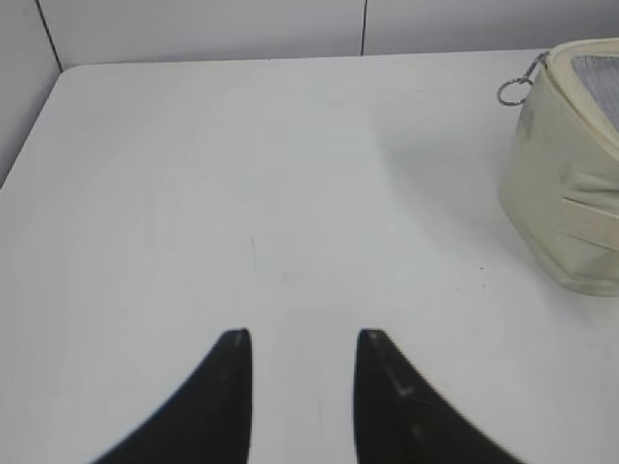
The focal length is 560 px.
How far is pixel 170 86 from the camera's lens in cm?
62.9

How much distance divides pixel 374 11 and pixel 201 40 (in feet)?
0.699

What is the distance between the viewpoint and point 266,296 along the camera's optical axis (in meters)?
0.436

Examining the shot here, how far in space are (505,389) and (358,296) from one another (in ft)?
0.393

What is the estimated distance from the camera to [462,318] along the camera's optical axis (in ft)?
1.387

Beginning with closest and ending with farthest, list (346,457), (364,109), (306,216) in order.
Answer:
(346,457) < (306,216) < (364,109)

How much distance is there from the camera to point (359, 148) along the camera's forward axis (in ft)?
1.821

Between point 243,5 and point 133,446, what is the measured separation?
65.0cm

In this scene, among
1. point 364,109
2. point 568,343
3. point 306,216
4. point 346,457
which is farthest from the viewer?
point 364,109

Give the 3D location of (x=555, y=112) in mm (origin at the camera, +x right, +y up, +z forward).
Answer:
(174, 84, 401)

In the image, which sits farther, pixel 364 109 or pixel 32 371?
pixel 364 109

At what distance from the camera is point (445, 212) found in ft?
1.625

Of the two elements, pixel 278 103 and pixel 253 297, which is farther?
pixel 278 103

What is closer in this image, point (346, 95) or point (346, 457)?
point (346, 457)

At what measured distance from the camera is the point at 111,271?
0.452 m

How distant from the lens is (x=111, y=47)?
0.673 meters

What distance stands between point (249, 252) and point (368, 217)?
110 mm

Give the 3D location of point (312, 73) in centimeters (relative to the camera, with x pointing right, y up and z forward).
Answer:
(0.4, 18.5, 64.5)

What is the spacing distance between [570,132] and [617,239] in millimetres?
80

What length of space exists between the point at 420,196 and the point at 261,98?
0.219 m

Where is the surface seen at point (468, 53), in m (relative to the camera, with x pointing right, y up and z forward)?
(0.189, 0.212, 0.669)

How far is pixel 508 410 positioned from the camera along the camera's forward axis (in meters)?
0.377

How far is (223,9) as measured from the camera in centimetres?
65.3
